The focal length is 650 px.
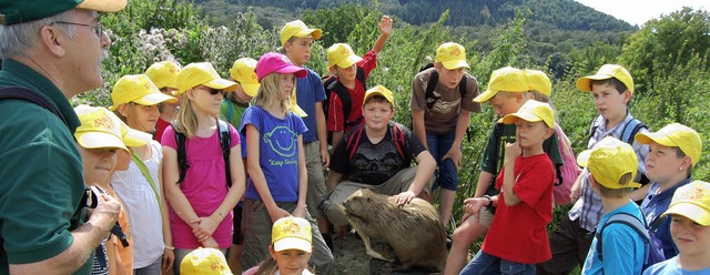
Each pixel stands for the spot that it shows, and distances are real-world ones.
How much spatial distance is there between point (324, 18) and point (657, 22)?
19888 mm

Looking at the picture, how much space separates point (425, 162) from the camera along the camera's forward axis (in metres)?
5.26

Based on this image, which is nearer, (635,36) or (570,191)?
(570,191)

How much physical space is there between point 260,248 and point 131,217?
1.12 metres

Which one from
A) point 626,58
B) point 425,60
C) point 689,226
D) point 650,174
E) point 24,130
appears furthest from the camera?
point 626,58

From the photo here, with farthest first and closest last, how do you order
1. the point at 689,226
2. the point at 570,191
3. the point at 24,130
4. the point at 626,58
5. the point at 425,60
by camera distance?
the point at 626,58 > the point at 425,60 > the point at 570,191 > the point at 689,226 > the point at 24,130

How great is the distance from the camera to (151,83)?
414 cm

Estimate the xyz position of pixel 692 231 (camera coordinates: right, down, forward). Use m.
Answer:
(1.63, 0.45, 3.13)

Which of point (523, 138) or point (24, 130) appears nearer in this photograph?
point (24, 130)

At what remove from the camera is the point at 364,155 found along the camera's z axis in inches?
212

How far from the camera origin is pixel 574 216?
187 inches

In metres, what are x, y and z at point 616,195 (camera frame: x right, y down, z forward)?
(1.42, 0.32, 3.54)

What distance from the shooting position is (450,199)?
231 inches

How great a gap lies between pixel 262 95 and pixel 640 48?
37804 millimetres

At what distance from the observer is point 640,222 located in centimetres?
344

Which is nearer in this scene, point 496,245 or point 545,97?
point 496,245

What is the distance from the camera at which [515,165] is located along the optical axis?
4363 millimetres

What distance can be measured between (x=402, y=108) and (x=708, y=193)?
12.5 ft

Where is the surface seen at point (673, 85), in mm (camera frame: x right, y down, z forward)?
(4417, -714, 8992)

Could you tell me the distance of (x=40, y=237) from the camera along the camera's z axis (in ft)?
5.36

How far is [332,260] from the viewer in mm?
4684

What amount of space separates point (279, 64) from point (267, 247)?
4.29 ft

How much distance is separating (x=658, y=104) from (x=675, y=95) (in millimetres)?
668
